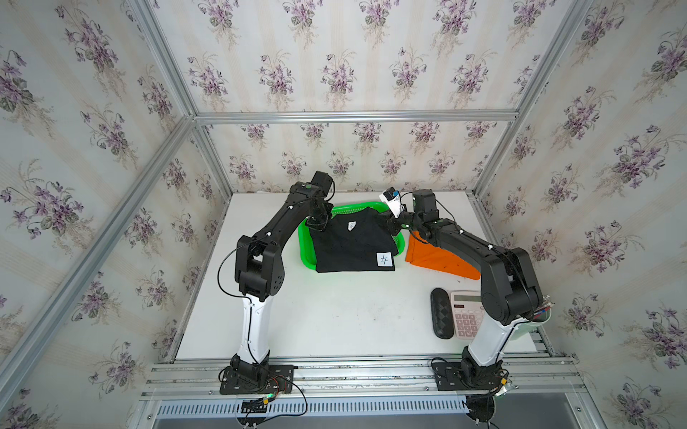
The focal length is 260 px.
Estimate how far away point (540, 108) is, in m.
0.90
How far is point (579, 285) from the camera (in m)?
0.77
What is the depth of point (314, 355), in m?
0.80
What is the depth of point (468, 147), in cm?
110.1
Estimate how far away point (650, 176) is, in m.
0.60
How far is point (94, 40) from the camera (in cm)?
60.6
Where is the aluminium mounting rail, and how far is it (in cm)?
(561, 374), 76.8 cm
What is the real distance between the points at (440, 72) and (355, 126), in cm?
34.6
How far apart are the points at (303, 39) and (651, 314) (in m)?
1.14
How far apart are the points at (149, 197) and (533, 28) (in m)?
1.22
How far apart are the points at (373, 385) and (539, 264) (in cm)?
69.9
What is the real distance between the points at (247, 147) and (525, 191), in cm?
110.8
